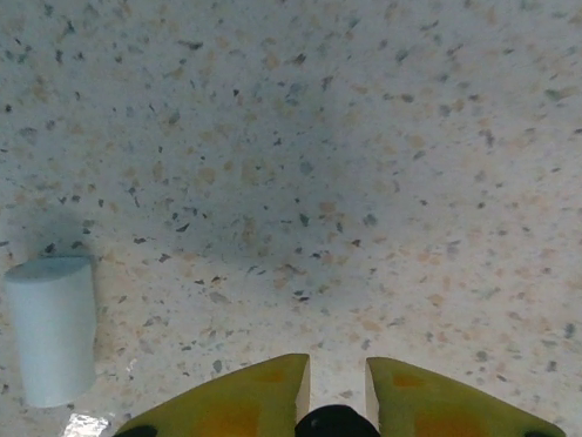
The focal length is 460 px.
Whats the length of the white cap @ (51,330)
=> about 34 mm
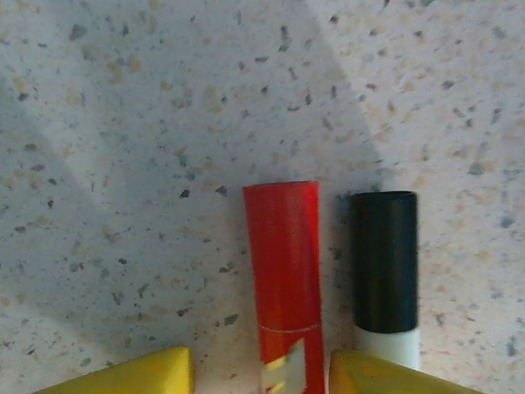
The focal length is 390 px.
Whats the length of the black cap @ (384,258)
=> about 31 mm
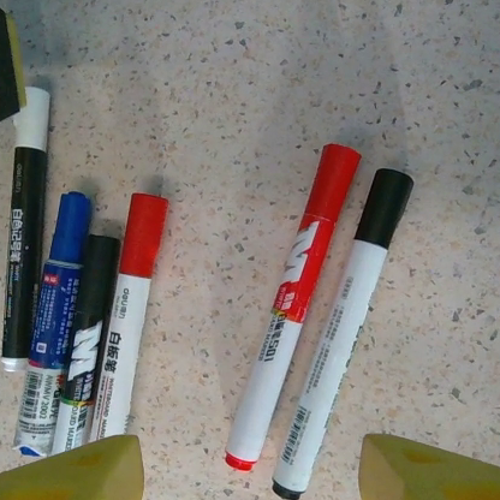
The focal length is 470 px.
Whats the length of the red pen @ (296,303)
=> about 144 mm
